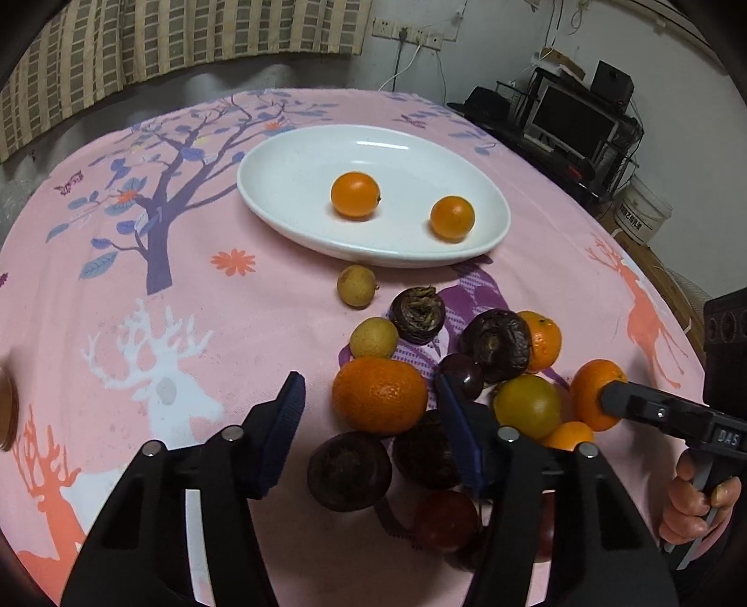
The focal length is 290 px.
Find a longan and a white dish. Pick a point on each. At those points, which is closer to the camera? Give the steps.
Longan: pixel (356, 291), depth ~ 17.0 cm
White dish: pixel (289, 154), depth ~ 27.1 cm
Comparison: 17.0 < 27.1
Closer: longan
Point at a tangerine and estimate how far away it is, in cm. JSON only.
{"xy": [379, 394], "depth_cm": 11.4}
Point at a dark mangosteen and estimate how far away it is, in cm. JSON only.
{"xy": [348, 469], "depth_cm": 10.4}
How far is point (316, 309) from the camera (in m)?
0.176
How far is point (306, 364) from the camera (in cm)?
15.4
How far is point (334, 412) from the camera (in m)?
0.142
